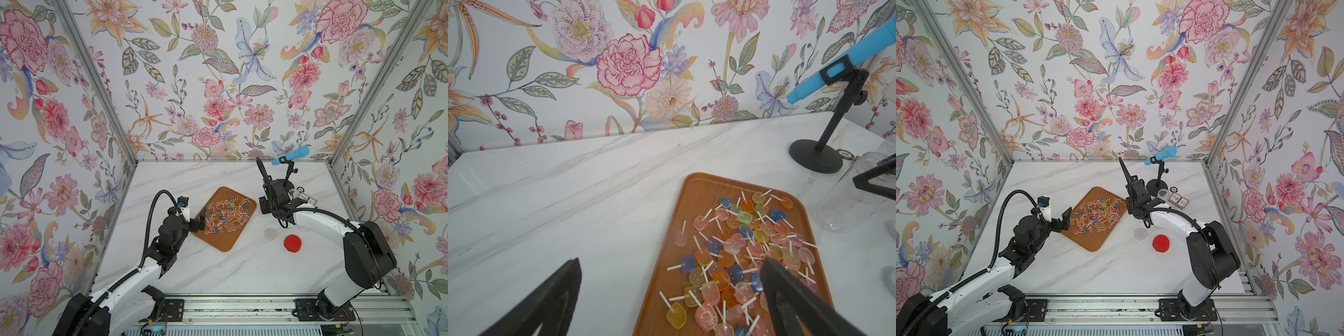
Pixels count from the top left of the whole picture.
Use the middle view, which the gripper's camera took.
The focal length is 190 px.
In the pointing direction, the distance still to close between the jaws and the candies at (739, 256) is 0.13 m.
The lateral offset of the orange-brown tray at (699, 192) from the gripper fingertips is 0.05 m right.
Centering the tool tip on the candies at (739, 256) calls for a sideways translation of 0.10 m right.
